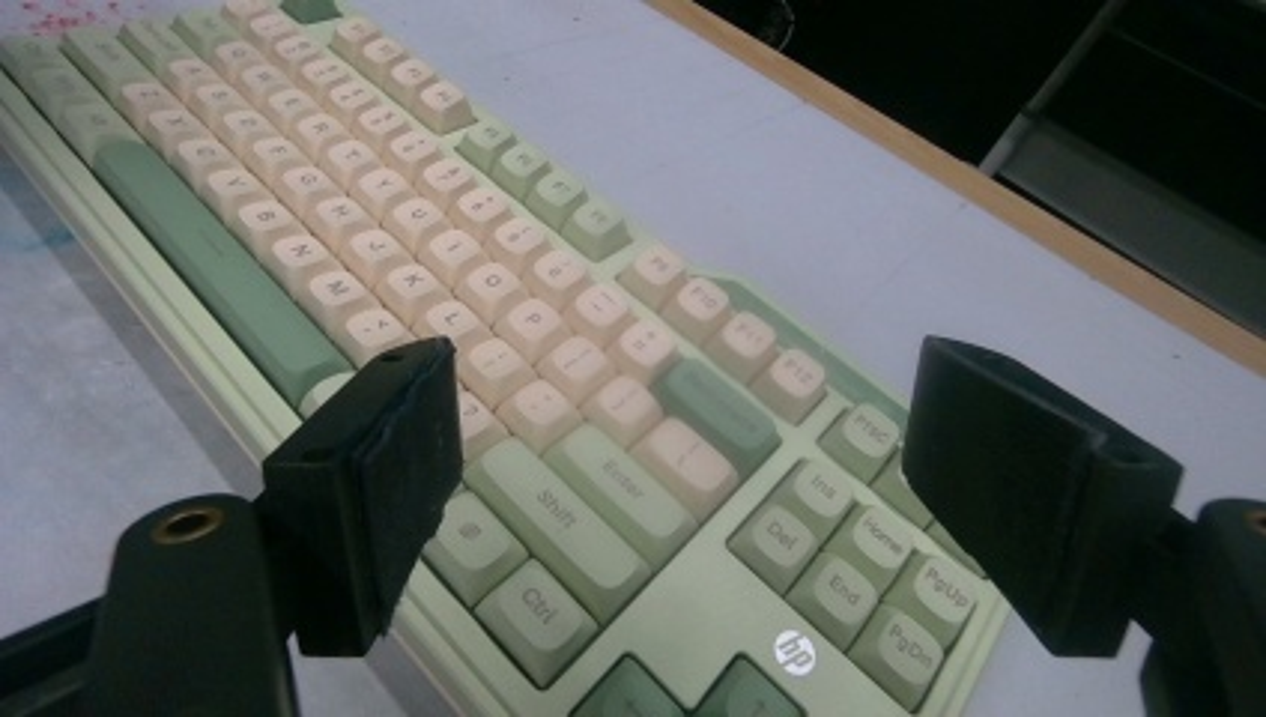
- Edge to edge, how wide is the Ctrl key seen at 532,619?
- Roughly 2.1 centimeters.
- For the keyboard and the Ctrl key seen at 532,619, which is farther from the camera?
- The keyboard.
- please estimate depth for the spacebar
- Roughly 17.3 centimeters.
